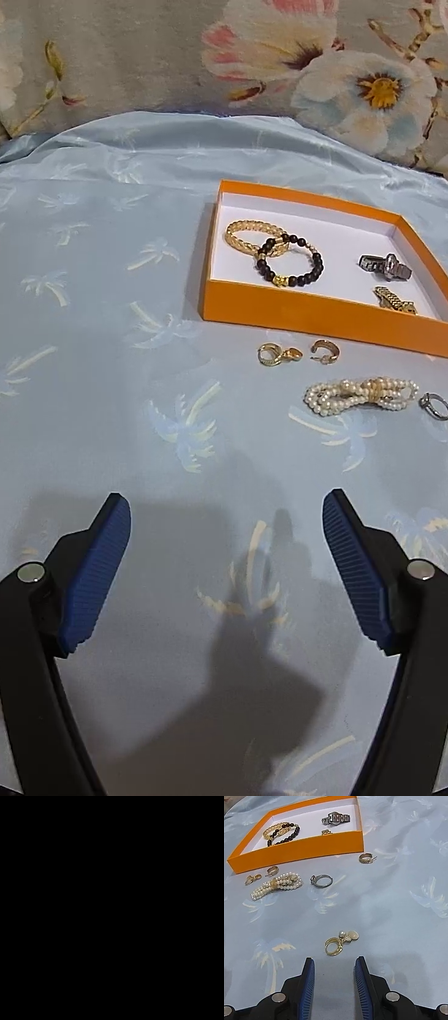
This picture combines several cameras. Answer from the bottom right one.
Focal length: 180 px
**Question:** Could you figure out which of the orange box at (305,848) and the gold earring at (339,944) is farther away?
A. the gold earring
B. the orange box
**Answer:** B. the orange box

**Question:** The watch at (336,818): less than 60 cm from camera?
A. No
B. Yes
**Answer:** B. Yes

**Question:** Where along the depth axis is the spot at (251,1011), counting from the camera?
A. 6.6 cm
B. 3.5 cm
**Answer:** A. 6.6 cm

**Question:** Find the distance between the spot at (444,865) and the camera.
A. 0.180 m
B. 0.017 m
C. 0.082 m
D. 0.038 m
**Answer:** A. 0.180 m

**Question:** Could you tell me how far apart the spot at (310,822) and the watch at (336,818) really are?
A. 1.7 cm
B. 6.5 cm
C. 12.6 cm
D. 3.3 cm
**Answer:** B. 6.5 cm

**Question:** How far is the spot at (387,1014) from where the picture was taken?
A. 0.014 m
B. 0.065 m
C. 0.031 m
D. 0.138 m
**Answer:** B. 0.065 m

